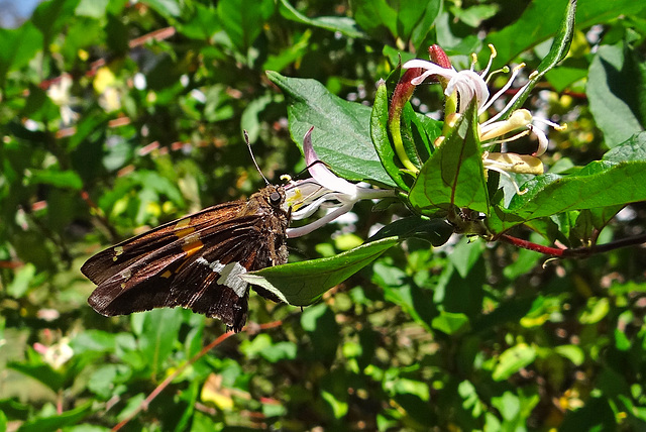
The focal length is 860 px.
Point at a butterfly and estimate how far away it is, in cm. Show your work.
Pixel: (196, 261)
Opposite edges: (89, 298), (289, 223)
Size in the image = sqrt((289 - 89)^2 + (298 - 223)^2) = 214 px
True size: about 3.3 cm
Depth = focal length * true size / size in the image = 860 * 3.3 / 214 = 13.3 cm
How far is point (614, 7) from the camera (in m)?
0.125
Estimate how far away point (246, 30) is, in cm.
15.8
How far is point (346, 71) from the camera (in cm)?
19.5
